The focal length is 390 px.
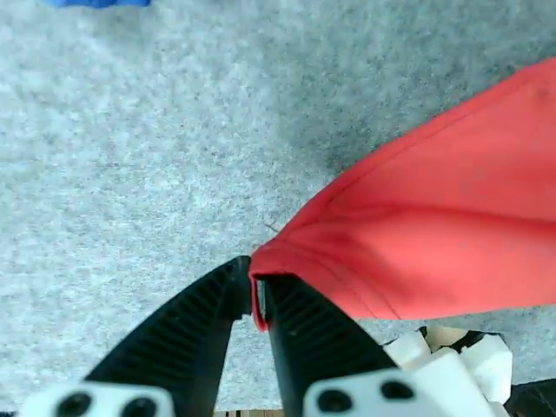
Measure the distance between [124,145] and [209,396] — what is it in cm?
10.1

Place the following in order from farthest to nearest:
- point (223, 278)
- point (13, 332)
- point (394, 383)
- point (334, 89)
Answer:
1. point (13, 332)
2. point (334, 89)
3. point (223, 278)
4. point (394, 383)

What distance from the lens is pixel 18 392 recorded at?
0.22 m

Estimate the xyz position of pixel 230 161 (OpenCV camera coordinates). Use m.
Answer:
(-0.015, -0.018, 0.162)

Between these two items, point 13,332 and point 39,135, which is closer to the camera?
point 39,135

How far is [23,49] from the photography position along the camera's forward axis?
0.13m

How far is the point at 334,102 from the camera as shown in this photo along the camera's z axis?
0.15 m

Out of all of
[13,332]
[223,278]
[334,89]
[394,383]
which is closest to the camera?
[394,383]

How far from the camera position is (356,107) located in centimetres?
15.6

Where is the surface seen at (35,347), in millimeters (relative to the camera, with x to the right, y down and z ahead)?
(-122, 75, 207)

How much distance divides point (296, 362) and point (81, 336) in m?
0.16

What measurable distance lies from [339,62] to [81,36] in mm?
90

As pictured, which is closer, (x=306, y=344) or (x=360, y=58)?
(x=306, y=344)

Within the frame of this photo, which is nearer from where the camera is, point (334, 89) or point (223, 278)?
point (223, 278)

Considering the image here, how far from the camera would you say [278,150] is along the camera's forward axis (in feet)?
0.53

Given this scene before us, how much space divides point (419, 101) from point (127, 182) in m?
0.12

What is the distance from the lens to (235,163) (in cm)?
16.3

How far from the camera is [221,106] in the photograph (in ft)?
0.49

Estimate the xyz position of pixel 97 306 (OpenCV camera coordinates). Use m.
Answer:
(-0.084, 0.051, 0.196)

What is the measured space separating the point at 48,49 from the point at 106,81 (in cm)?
2.0

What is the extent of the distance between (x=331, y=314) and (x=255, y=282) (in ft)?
0.10

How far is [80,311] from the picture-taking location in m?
0.20

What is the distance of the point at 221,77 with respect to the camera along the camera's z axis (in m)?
0.14
